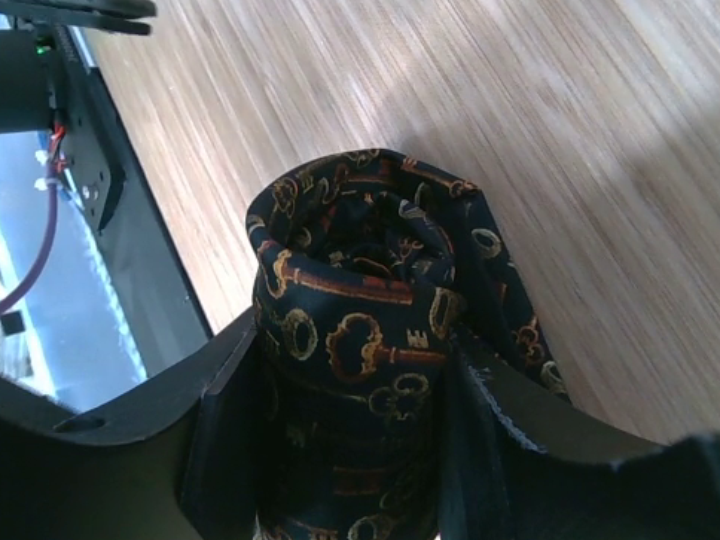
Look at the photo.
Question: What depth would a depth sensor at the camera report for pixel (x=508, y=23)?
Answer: 5.0 inches

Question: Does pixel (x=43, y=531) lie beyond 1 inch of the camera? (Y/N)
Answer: Y

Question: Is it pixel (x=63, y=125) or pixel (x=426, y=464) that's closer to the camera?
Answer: pixel (x=426, y=464)

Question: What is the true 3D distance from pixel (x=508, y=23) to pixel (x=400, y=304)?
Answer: 2.9 inches

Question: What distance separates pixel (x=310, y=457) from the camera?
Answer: 4.3 inches

